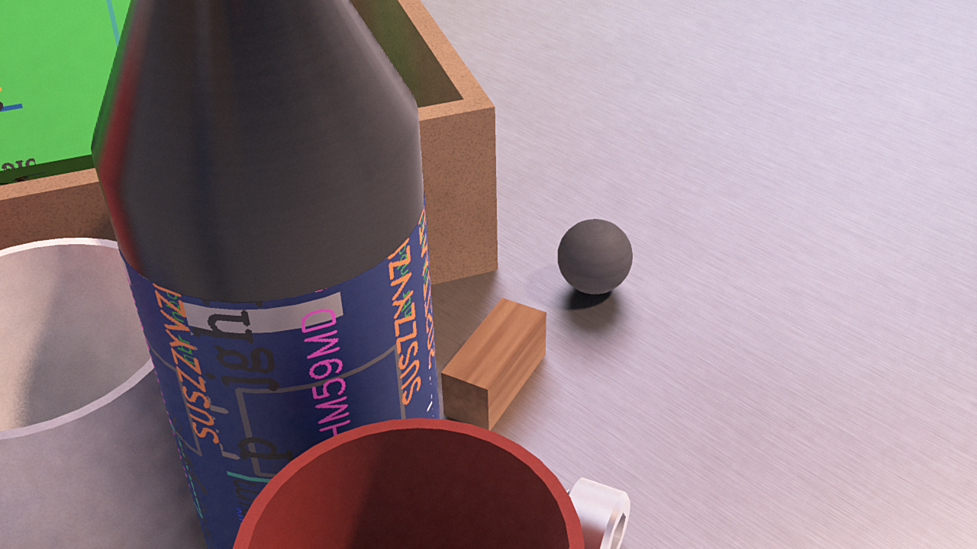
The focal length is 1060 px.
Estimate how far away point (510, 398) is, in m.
0.369
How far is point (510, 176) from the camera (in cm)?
48.3
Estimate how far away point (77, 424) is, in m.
0.262
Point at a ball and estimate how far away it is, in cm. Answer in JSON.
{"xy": [594, 256], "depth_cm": 39.7}
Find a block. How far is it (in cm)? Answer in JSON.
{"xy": [494, 364], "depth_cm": 35.7}
